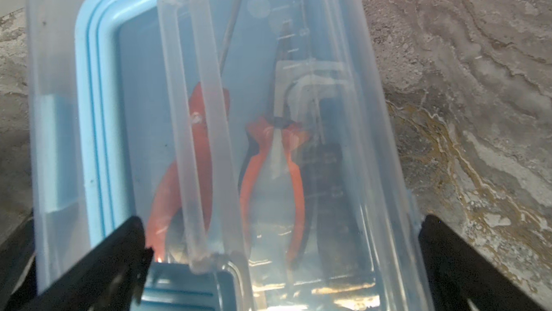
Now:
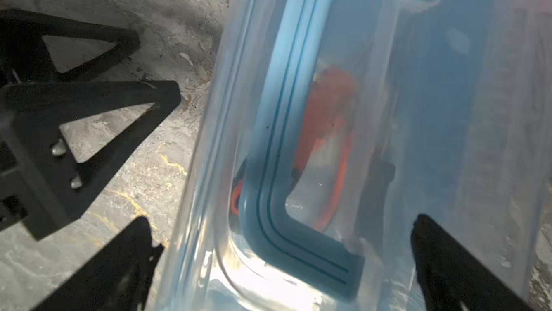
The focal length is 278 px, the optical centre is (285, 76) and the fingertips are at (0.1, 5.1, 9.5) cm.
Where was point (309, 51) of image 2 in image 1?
[106, 89]
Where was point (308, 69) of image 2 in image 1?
[111, 105]
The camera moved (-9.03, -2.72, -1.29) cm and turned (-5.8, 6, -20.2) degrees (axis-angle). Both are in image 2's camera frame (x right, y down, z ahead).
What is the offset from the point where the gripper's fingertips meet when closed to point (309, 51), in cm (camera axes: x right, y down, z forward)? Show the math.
Same point in image 1: (106, 89)
Lens distortion: small
With the camera's turn undone = (106, 89) rotated by (5.8, -6, 20.2) degrees = (72, -12)
Parallax in x = 72 - 309 = -237 px
Pixels from centre = 72 - 285 = -213 px
Depth = (focal length · move right - pixels from centre · move ahead) / parallax = (278 · (-9.03) - (-213) · (-1.29)) / (-237) = (-2510.34 - 274.77) / (-237) = -2785.11 / (-237) = 11.8 cm
Right of the camera = (x - centre x) · depth / focal length = (309 - 285) · 11.8 / 278 = 1.0 cm
Down from the camera = (y - centre y) · depth / focal length = (51 - 76) · 11.8 / 278 = -1.1 cm
Offset = (right, down, depth) - fingertips = (1.0, -1.1, 11.8) - (0.1, 5.1, 9.5) = (0.9, -6.2, 2.3) cm
Is that point where the fingertips would close? no
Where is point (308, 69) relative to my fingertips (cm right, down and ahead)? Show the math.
Same point in image 1: (111, 105)
Lens distortion: small
With the camera's turn undone = (111, 105) rotated by (5.8, -6, 20.2) degrees = (73, 6)
Parallax in x = 73 - 308 = -235 px
Pixels from centre = 73 - 285 = -212 px
Depth = (focal length · move right - pixels from centre · move ahead) / parallax = (278 · (-9.03) - (-212) · (-1.29)) / (-235) = (-2510.34 - 273.48) / (-235) = -2783.82 / (-235) = 11.8 cm
Right of the camera = (x - centre x) · depth / focal length = (308 - 285) · 11.8 / 278 = 1.0 cm
Down from the camera = (y - centre y) · depth / focal length = (69 - 76) · 11.8 / 278 = -0.3 cm
Offset = (right, down, depth) - fingertips = (1.0, -0.3, 11.8) - (0.1, 5.1, 9.5) = (0.9, -5.4, 2.3) cm
Is that point where the fingertips would close? no
